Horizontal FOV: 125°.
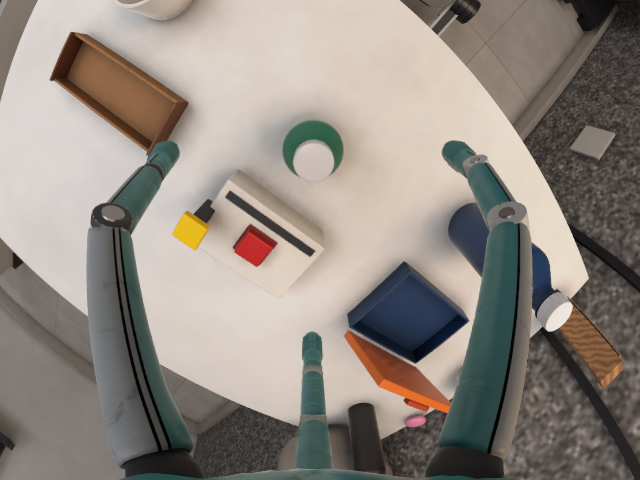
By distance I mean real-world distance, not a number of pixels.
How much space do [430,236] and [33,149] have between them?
2.037 ft

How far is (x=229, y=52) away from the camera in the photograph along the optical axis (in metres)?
0.267

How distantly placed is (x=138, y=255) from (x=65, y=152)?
0.196 m

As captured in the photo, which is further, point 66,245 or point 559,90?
point 559,90

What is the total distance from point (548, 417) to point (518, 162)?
0.506 meters

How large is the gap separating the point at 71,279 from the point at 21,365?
6.365ft

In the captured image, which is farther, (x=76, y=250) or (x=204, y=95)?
(x=76, y=250)

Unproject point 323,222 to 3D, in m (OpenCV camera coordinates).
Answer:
(0.004, -0.022, 0.364)

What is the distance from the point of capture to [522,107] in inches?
36.76

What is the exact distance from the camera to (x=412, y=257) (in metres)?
0.391

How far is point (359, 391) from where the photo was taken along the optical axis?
0.530 meters

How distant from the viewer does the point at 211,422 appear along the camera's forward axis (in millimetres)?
1690

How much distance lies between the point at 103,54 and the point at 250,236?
0.308 meters

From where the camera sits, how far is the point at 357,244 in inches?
14.94

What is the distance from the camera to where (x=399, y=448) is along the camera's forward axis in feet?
2.084

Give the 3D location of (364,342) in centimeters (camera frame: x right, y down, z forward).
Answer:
(6.2, 14.3, 39.1)

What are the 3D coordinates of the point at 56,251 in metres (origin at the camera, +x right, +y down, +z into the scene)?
(-0.462, 0.020, 0.368)

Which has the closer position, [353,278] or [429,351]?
[353,278]

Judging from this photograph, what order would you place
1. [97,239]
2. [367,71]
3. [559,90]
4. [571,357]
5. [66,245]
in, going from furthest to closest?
[559,90], [571,357], [66,245], [367,71], [97,239]

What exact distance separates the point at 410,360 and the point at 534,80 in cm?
123.2

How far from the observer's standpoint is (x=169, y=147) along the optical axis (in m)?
0.140

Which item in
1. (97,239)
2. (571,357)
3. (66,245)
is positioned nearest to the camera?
(97,239)

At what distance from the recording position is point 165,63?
265mm
